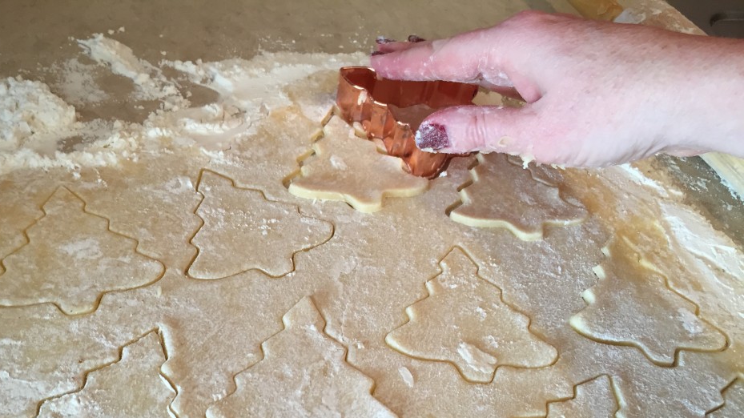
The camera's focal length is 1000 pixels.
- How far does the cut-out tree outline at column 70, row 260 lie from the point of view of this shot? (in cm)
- 39.2 centimeters.
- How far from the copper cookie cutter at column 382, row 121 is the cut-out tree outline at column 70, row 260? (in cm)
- 15.1 centimeters.
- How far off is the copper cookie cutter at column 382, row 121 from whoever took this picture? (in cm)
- 44.6 centimeters.
